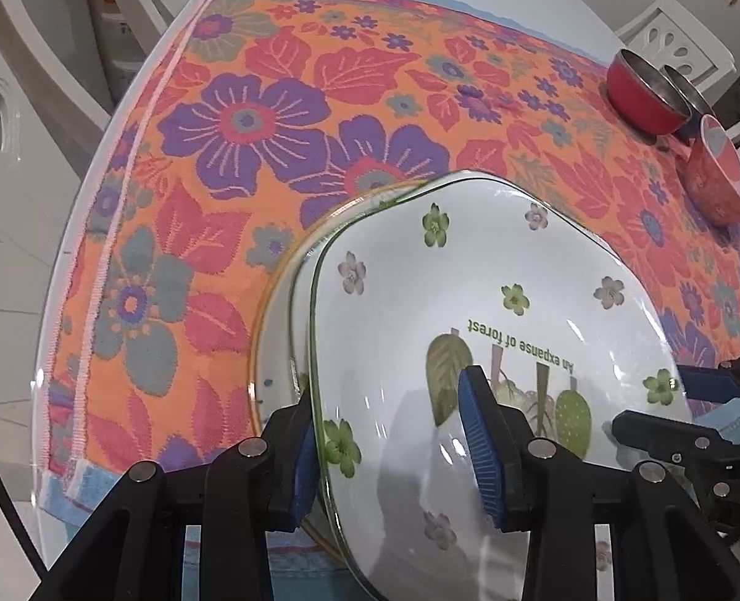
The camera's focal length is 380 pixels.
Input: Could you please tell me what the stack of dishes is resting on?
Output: The stack of dishes is resting on a patterned cloth that covers the table.
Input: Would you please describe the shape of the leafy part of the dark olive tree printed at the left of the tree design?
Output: It is shaped like an upside-down teardrop or leaf, rounded at one end and pointed at the other.
Input: which of the white plate near (460, 261) and the red bowl near (642, 98) does the camera see from farther away
Output: The red bowl
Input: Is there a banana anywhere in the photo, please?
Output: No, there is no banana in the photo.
Input: Which is closer to where the photo was taken from, the surface at (509, 104) or the surface at (176, 60)?
Output: The surface at (176, 60)
Input: So how far away from us is the floral cloth near (287, 101) in this picture in cm?
Output: 22.9 cm
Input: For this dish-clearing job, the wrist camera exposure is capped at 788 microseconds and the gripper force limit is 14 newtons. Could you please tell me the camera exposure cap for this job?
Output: 788 microseconds
